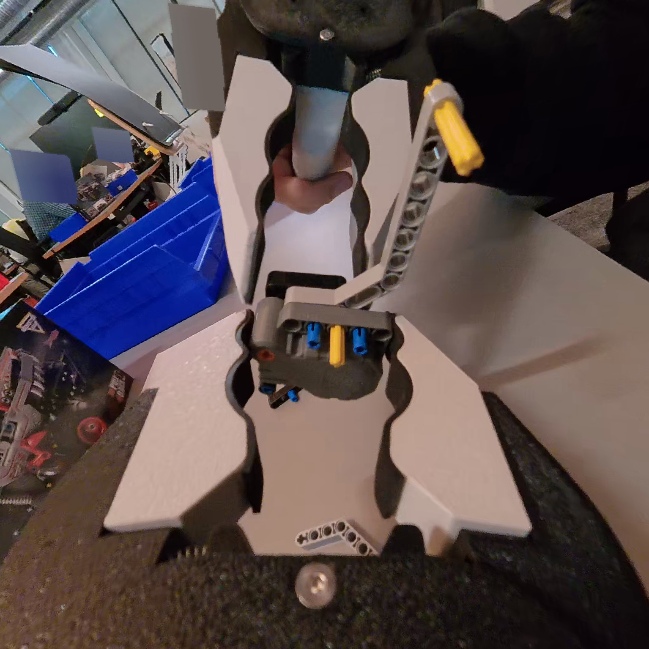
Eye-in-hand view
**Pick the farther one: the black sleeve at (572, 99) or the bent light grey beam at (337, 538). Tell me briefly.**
It's the black sleeve.

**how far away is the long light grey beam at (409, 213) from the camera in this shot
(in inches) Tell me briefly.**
That's 3.9 inches.

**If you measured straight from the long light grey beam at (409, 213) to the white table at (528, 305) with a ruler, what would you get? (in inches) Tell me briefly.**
roughly 6.3 inches

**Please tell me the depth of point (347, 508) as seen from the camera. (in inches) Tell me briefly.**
7.1 inches.

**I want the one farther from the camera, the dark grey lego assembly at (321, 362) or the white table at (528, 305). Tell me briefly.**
The white table is further.

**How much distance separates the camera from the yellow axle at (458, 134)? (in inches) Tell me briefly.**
It's 3.0 inches away.

